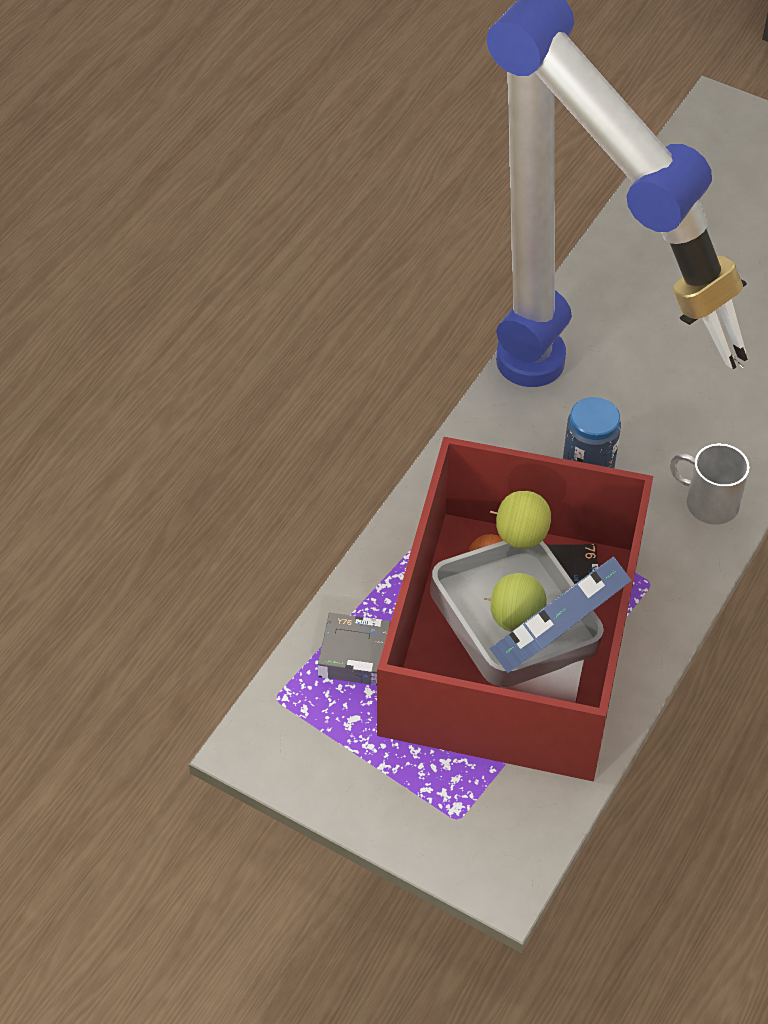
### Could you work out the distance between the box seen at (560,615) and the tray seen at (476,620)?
0.19 m

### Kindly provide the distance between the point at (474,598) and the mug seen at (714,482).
0.47 m

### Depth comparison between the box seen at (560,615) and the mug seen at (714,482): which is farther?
the mug

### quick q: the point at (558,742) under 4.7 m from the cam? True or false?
true

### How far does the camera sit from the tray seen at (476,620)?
2.67 m

